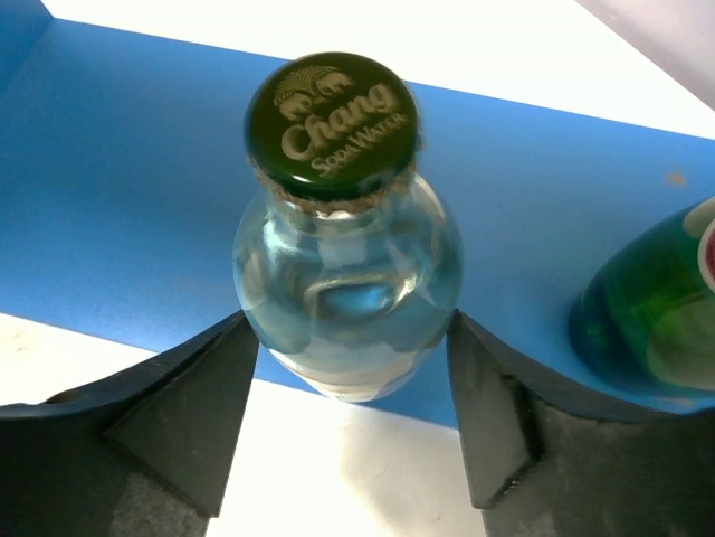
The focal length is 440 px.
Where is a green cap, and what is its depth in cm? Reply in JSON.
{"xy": [333, 125], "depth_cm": 6.9}
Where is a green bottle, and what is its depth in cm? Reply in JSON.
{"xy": [641, 327], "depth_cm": 16.4}
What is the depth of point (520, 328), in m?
0.220
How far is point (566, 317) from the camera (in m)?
0.221
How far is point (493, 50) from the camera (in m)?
0.292
